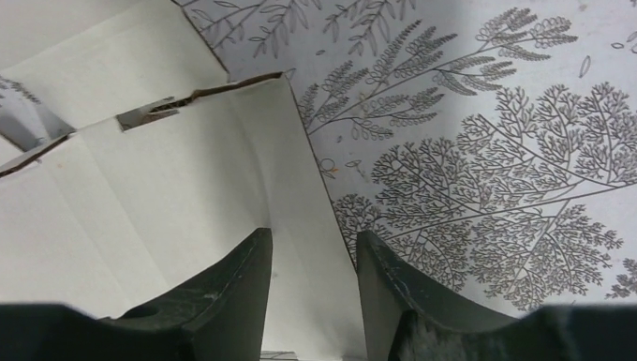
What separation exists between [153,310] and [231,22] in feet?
0.377

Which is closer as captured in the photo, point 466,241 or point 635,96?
point 635,96

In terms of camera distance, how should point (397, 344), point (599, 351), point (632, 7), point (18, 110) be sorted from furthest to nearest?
point (18, 110)
point (632, 7)
point (397, 344)
point (599, 351)

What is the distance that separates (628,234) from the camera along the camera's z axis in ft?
0.569

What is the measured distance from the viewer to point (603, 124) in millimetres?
156

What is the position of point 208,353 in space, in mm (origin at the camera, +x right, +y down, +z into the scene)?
(-18, 27, 64)

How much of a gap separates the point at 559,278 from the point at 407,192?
0.274ft

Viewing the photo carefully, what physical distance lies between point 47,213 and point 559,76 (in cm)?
22.7

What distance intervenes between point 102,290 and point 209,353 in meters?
0.174

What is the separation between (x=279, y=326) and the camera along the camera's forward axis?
0.197m

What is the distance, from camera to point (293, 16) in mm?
150

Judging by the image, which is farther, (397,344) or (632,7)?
(632,7)

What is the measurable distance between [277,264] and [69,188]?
100mm

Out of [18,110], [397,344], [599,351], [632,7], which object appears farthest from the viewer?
[18,110]

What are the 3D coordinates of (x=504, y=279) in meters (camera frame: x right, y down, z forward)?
(0.087, 0.046, 0.188)

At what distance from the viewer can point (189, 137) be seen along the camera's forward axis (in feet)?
0.530

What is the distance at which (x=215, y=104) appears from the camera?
156 mm

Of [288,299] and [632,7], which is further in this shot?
[288,299]

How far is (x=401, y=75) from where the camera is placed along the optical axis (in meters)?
0.155

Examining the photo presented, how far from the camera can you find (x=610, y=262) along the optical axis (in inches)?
7.07

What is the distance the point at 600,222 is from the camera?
17.2 centimetres

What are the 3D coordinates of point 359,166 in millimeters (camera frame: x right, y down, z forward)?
(17, -6, 172)

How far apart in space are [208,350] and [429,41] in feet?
0.426
